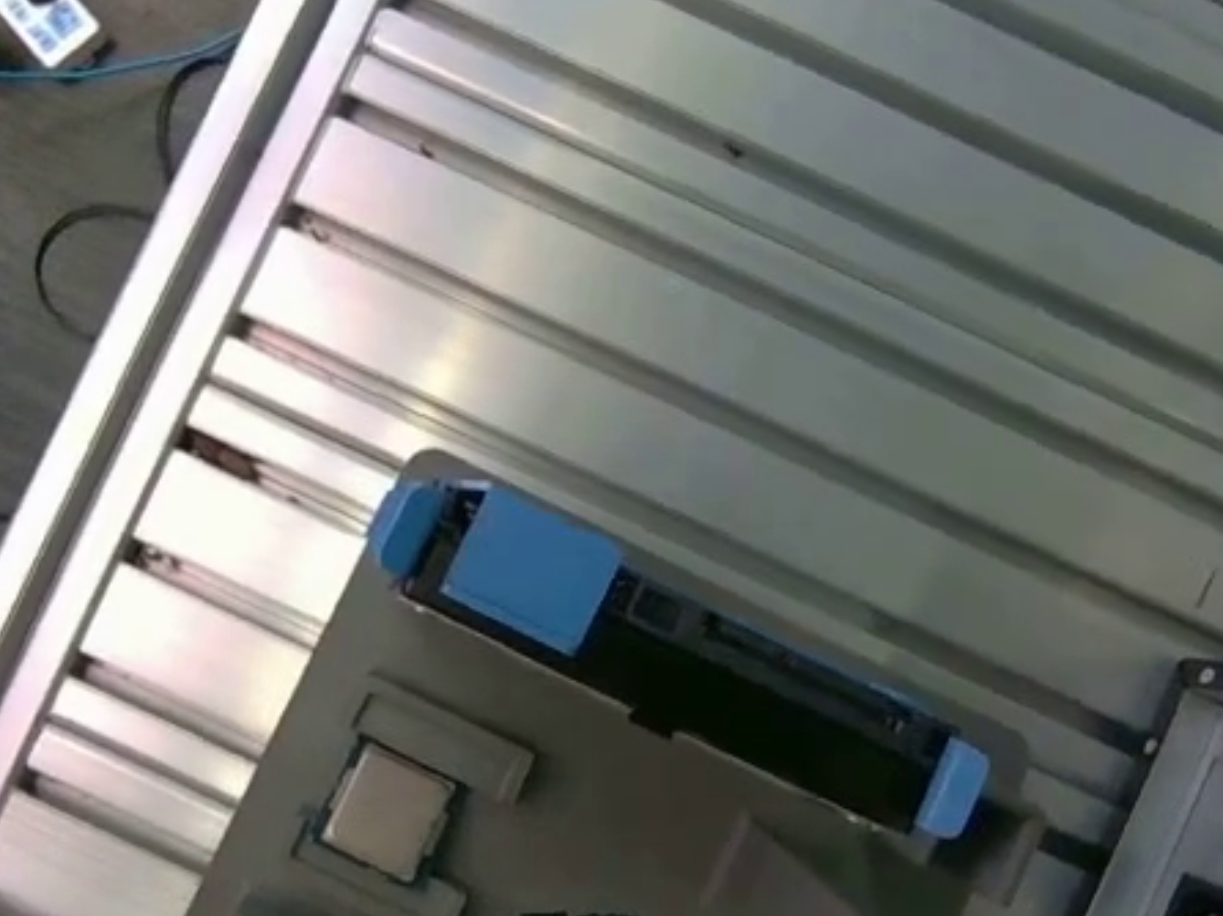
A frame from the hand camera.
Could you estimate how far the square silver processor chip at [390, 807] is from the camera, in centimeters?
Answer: 32.8
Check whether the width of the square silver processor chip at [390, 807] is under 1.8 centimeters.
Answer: no
